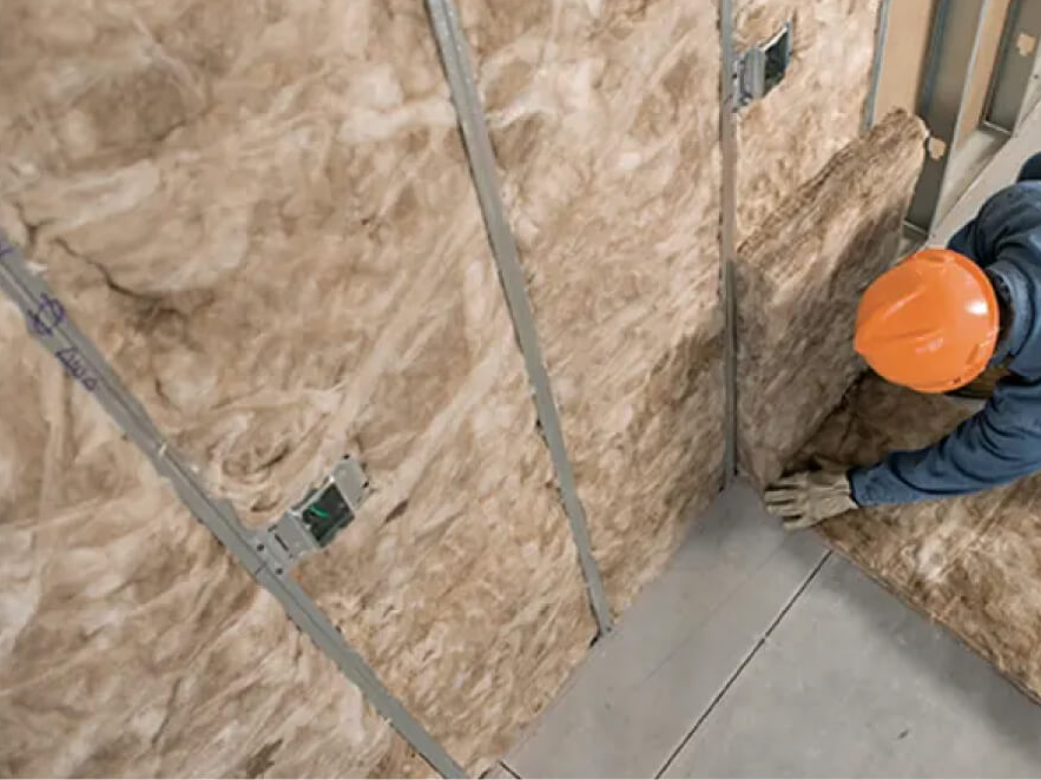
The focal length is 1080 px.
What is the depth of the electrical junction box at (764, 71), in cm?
220.9
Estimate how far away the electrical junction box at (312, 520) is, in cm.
174.4
